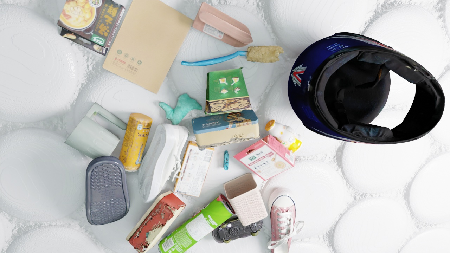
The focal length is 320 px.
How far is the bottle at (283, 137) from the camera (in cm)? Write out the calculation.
Edges: (267, 122), (299, 147)
Physical size parallel to the image plane ≈ 11.2 cm
Size in pixels = √((299 - 267)² + (147 - 122)²) = 41 px
Depth = focal length × physical size / size in pixels = 320 × 11.2 / 41 = 87.4 cm
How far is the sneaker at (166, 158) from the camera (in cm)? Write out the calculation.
Edges: (178, 125), (144, 201)
Physical size parallel to the image plane ≈ 22.2 cm
Size in pixels = √((178 - 144)² + (201 - 125)²) = 83 px
Depth = focal length × physical size / size in pixels = 320 × 22.2 / 83 = 85.6 cm
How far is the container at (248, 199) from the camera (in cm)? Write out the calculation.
Edges: (236, 177), (255, 222)
Physical size parallel to the image plane ≈ 13.9 cm
Size in pixels = √((255 - 236)² + (222 - 177)²) = 49 px
Depth = focal length × physical size / size in pixels = 320 × 13.9 / 49 = 90.8 cm
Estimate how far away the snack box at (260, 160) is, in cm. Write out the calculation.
Edges: (233, 156), (295, 158)
Physical size parallel to the image plane ≈ 16.7 cm
Size in pixels = √((295 - 233)² + (158 - 156)²) = 62 px
Depth = focal length × physical size / size in pixels = 320 × 16.7 / 62 = 86.2 cm
